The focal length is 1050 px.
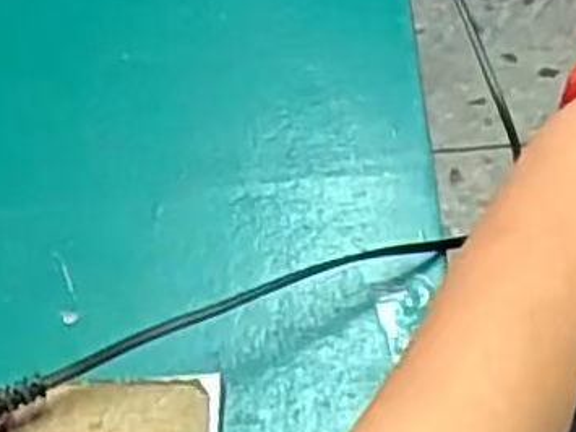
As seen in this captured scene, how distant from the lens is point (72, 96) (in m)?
0.481

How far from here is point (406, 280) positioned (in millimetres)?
396

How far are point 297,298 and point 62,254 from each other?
95 mm

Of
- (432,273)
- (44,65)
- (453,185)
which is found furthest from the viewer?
(453,185)

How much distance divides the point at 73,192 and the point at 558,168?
215 millimetres

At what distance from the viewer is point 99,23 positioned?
1.682ft

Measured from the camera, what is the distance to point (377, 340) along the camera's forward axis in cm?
38.1

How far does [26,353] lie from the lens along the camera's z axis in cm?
39.3

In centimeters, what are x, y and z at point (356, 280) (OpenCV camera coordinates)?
(2.6, 2.4, 39.7)

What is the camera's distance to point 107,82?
48.8 cm

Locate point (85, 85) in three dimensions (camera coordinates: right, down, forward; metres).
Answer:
(-0.092, -0.060, 0.488)

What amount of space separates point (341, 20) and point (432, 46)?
125.9 cm

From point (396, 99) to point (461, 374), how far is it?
21.7 cm

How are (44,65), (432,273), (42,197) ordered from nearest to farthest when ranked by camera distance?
1. (432,273)
2. (42,197)
3. (44,65)

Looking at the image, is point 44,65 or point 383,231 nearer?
point 383,231

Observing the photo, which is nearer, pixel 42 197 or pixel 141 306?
pixel 141 306

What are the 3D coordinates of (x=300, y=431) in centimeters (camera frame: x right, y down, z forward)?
(0.5, 7.3, 36.1)

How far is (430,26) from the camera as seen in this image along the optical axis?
1725 mm

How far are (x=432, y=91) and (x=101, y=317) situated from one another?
4.020ft

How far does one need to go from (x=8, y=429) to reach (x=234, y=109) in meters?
0.169

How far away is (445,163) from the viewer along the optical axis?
1474mm

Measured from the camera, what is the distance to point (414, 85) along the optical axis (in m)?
0.468

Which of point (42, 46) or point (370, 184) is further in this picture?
point (42, 46)
